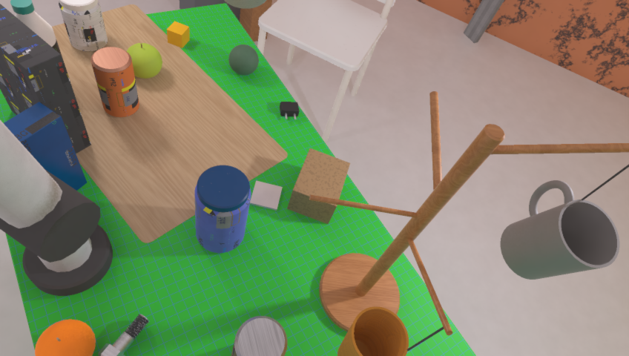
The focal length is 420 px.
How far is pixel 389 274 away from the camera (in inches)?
28.88

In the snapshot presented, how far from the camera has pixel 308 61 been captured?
2.266 m

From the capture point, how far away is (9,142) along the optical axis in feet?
1.300

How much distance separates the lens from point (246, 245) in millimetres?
724

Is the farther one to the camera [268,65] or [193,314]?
[268,65]

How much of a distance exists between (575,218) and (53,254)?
0.631 metres

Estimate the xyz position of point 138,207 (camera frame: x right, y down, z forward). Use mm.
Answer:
(-302, 50, 721)

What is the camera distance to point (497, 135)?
1.238 ft

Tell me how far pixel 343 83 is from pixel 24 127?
1241 millimetres

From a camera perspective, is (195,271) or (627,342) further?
(627,342)

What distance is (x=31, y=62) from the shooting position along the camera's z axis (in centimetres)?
58.6

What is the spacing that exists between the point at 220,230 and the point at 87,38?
0.547 metres

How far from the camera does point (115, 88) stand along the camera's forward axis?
0.756 meters

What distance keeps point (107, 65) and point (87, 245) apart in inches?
12.49

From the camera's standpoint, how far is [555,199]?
2060mm

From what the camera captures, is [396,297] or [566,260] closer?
[566,260]

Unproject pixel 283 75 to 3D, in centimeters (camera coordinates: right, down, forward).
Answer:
(-15.8, -52.8, 215.9)
